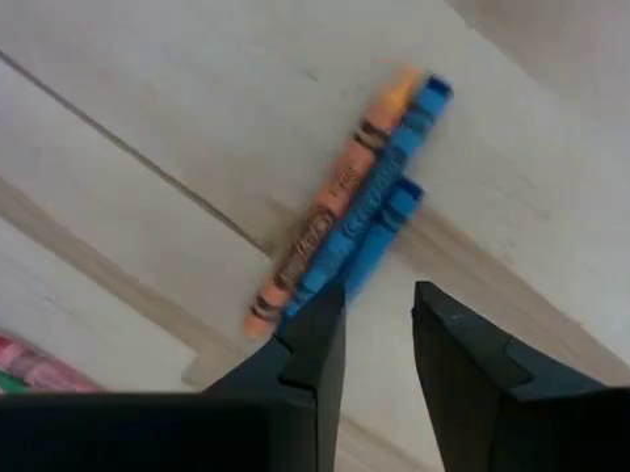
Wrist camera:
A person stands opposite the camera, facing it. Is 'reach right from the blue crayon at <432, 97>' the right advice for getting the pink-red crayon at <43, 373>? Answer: yes
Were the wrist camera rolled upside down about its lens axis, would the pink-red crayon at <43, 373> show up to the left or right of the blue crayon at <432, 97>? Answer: right
